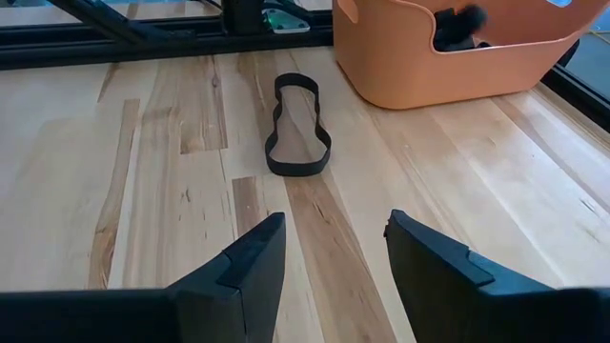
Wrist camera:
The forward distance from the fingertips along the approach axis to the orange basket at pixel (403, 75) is 0.219 m.
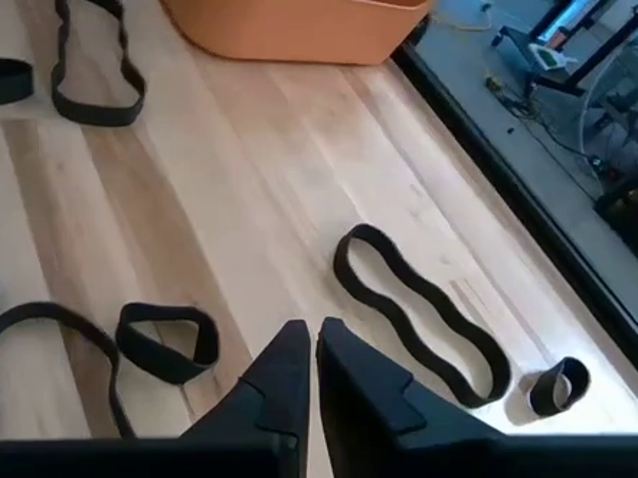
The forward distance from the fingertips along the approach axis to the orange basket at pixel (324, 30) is 0.353 m.
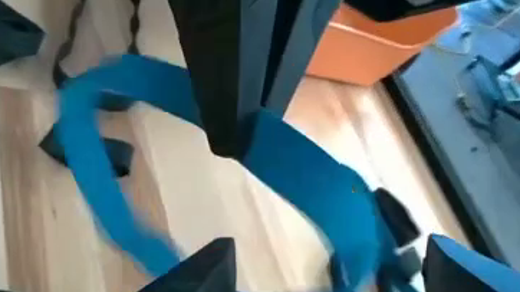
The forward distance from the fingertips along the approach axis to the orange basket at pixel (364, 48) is 0.366 m.
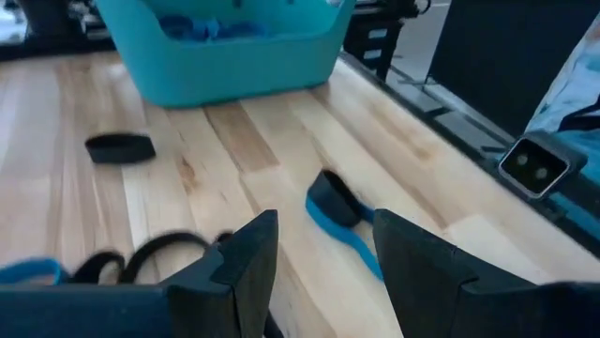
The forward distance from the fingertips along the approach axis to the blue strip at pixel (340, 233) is 0.102 m.
